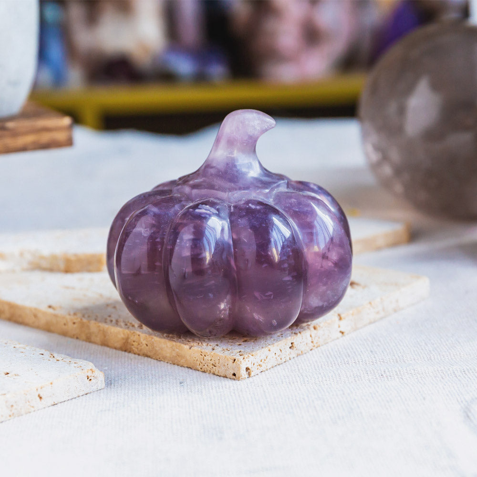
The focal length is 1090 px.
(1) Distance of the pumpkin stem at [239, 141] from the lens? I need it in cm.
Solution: 33.4 cm
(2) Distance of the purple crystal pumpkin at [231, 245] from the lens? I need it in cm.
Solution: 31.6 cm
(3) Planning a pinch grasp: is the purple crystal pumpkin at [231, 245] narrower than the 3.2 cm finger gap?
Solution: nope
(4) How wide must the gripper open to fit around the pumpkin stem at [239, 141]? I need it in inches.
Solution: 0.7 in
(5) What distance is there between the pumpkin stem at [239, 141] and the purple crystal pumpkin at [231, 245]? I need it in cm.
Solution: 3.7 cm
